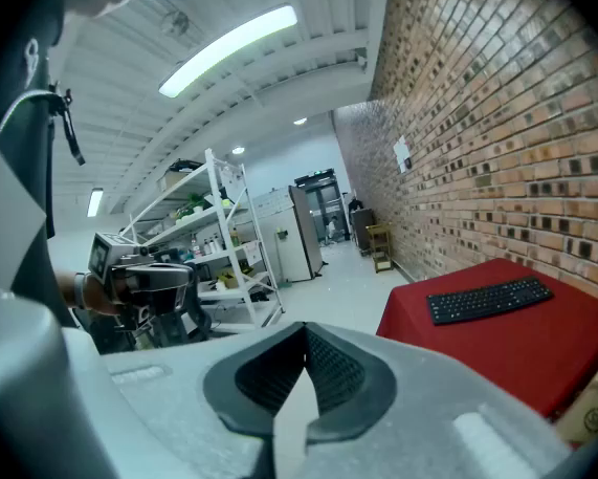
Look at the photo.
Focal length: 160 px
estimated depth of the surface at column 297, row 212 (centimetres): 286
the surface at column 428, row 162 z-depth (centimetres): 90
the surface at column 310, row 182 camera depth (centimetres): 561
less depth (the surface at column 257, row 209 vs the surface at column 304, row 297): surface at column 304, row 297
the surface at column 358, row 147 depth from viewpoint (centimetres): 289
distance between the surface at column 257, row 209 and the surface at column 304, row 297 (centimetres): 185
